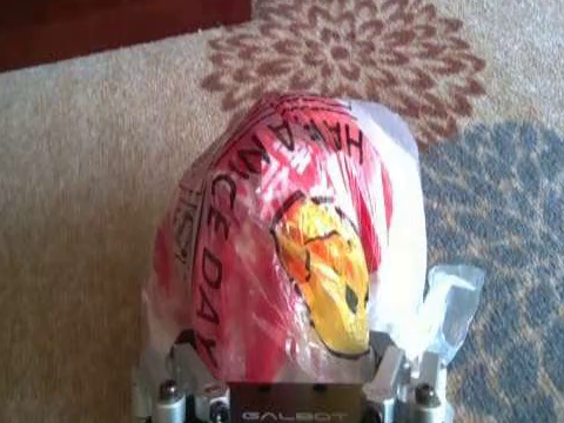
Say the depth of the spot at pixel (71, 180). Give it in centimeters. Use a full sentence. The camera is separated from the spot at pixel (71, 180) by 34.1 centimetres.
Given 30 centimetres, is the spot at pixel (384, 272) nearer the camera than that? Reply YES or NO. YES
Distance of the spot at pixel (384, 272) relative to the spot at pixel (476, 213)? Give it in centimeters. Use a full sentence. A straight line from the spot at pixel (476, 213) to the spot at pixel (384, 272) would be 16.7 centimetres long.
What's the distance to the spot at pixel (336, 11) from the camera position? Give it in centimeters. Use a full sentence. Looking through the camera, the spot at pixel (336, 11) is about 49.4 centimetres away.
